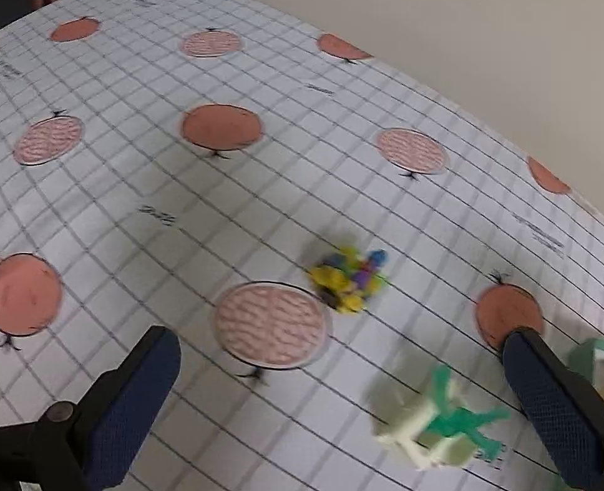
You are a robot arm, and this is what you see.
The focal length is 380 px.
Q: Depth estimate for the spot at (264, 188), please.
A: 29.0 cm.
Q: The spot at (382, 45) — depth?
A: 44.3 cm.
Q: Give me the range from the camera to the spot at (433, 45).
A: 40.3 cm.
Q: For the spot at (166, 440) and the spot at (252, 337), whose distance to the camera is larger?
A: The spot at (252, 337).
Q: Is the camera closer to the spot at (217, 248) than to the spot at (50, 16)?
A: Yep.
